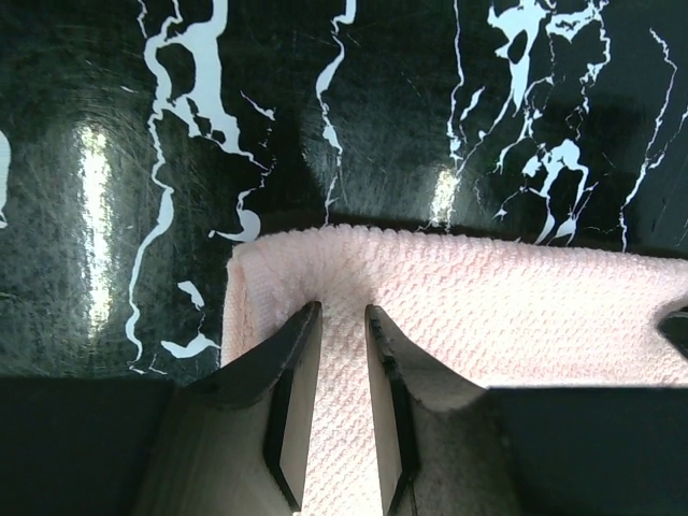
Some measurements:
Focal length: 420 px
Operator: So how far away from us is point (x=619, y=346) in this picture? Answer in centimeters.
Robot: 19.4 cm
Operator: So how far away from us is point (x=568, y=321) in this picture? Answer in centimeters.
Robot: 18.0 cm
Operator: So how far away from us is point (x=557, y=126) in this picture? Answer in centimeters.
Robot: 15.2 cm
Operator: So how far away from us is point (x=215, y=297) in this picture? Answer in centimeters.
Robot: 14.1 cm
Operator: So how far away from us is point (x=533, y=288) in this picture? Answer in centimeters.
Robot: 16.8 cm
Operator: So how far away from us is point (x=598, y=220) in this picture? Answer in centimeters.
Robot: 17.3 cm
